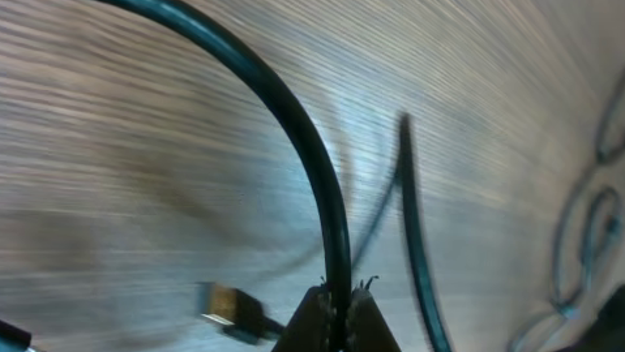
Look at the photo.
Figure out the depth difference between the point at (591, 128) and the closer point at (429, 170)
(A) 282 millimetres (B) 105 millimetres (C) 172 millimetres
C
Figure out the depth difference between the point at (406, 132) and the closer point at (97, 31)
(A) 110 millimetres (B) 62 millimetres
A
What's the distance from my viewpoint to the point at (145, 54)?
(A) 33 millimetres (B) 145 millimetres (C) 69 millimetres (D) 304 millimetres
B
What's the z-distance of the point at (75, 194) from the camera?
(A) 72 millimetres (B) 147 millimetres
B
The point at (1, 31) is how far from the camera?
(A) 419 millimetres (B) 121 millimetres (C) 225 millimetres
B
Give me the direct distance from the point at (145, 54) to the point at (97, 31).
16 millimetres
